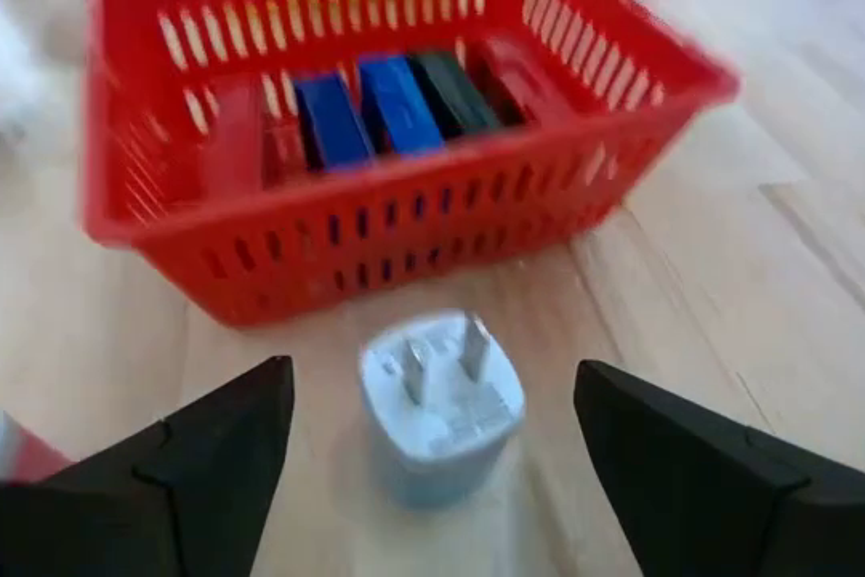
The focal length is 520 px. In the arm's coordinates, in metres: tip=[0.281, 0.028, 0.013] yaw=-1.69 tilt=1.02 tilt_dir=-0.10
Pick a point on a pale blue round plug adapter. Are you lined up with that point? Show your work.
Pale blue round plug adapter: pixel (438, 399)
Going straight down, the gripper lands at: (437, 380)
Gap right in the image ≈ -0.001 m
Gap up in the image ≈ -0.006 m
Image right, in the arm's axes = (cos(yaw), sin(yaw)) = (cos(-1.69), sin(-1.69)) = (-0.119, -0.993)
Image up, in the arm's axes = (-sin(yaw), cos(yaw)) = (0.993, -0.119)
Move = gap right × image right + gap up × image up = -0.001 × (-0.119, -0.993) + (-0.006) × (0.993, -0.119) = (-0.006, 0.002) m
Target = tip + move = (0.281, 0.028) + (-0.006, 0.002) = (0.275, 0.030) m
Distance to move = √((-0.006)² + 0.002²) = 0.006 m
Lined up (within 0.02 m)? 0.006 < 0.02, so yes
